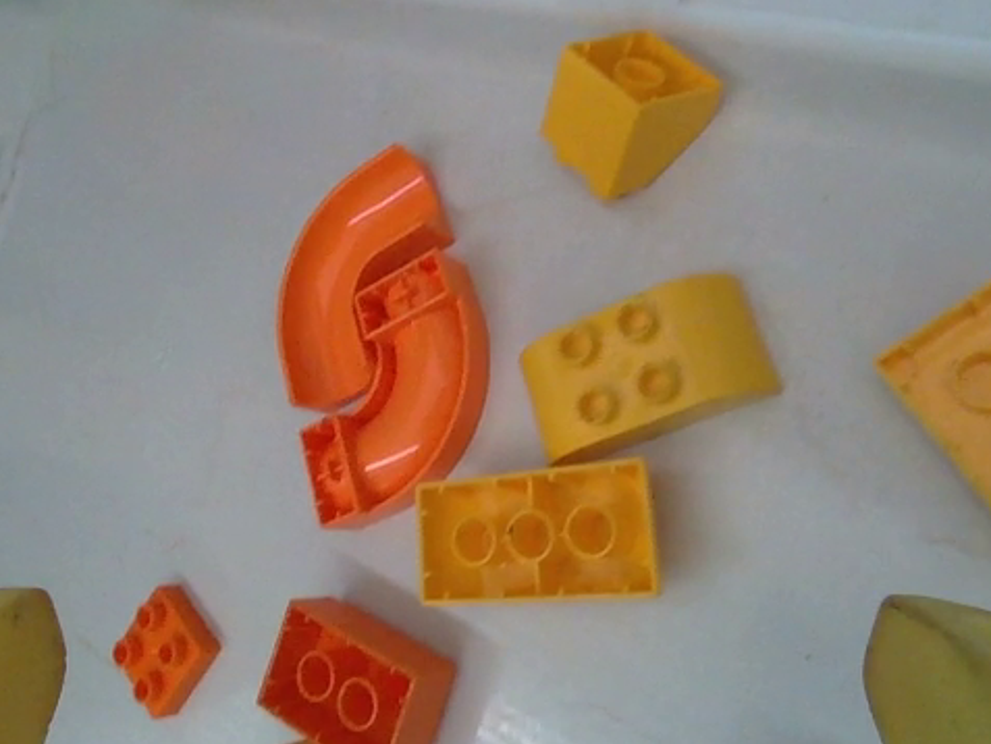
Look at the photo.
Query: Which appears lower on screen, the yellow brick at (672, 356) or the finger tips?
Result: The finger tips are lower in the camera image.
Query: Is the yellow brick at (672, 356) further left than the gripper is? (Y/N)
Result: N
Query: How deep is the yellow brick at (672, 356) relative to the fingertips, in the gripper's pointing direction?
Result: Something like 105 millimeters.
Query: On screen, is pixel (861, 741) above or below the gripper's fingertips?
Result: Pixel (861, 741) appears below the gripper's fingertips in the image.
